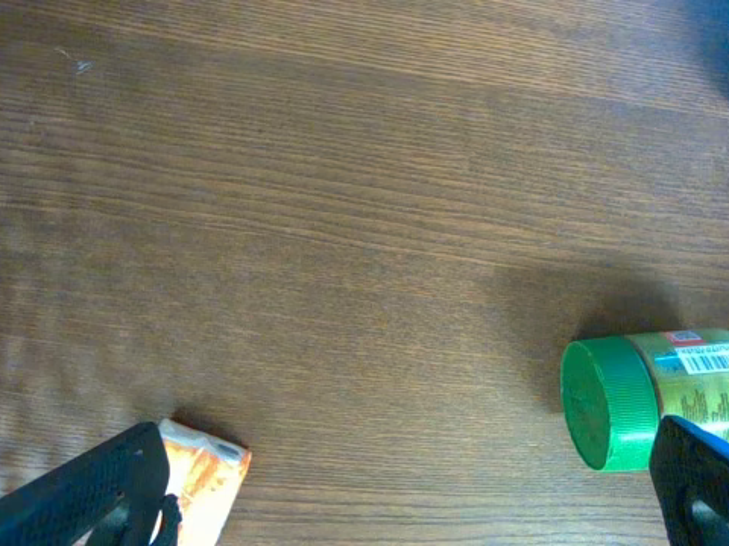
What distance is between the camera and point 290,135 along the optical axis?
0.287 m

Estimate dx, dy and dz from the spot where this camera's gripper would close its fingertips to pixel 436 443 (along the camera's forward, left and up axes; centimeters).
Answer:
(18.6, -3.4, -6.5)

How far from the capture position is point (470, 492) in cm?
28.0

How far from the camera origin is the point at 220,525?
0.885 ft

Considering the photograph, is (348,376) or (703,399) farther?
(348,376)

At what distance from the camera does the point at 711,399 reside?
21.0 cm

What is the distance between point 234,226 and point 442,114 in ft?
0.446

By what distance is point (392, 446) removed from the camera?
282mm

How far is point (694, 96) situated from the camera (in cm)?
27.7

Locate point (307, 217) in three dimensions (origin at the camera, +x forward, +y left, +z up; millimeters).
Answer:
(286, 32, 32)

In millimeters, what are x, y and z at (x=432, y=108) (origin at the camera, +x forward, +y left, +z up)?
(284, -40, 96)

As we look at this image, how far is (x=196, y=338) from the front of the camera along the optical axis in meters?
0.288

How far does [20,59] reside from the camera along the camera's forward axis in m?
0.295

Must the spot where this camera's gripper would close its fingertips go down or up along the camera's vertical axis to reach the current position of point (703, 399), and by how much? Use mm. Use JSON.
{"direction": "down", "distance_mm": 24}

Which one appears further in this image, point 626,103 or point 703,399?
point 626,103

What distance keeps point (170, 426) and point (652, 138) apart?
0.320 meters

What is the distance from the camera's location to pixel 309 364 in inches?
11.22

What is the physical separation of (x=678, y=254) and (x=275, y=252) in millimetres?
237

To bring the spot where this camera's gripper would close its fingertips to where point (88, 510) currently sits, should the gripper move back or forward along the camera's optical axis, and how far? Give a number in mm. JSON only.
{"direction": "back", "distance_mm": 18}

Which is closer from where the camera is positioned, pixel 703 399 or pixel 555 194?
pixel 703 399

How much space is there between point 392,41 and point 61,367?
264 mm

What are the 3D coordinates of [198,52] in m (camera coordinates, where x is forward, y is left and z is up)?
(0.291, 0.094, 0.126)

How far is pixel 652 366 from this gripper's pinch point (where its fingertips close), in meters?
0.179

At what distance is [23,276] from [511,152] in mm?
285

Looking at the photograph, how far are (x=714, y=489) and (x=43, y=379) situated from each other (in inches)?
12.63
